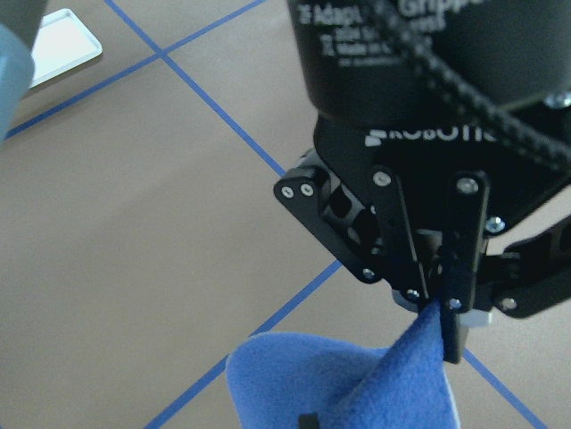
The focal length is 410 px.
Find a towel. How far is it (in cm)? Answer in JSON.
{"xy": [290, 380], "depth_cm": 19.0}
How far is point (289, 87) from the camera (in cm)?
60.2
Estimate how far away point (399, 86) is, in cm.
10.1
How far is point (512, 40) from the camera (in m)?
0.090
